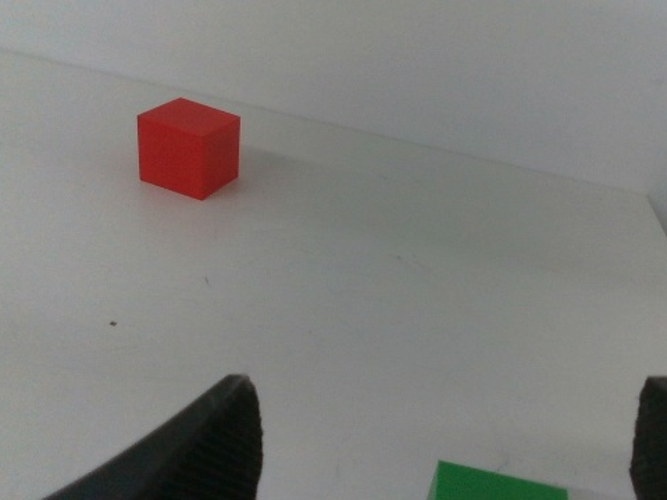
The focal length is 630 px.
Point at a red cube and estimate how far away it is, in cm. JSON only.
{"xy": [189, 149], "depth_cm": 44.2}
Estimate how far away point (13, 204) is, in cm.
40.6
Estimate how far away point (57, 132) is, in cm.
50.0
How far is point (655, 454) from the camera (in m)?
0.110
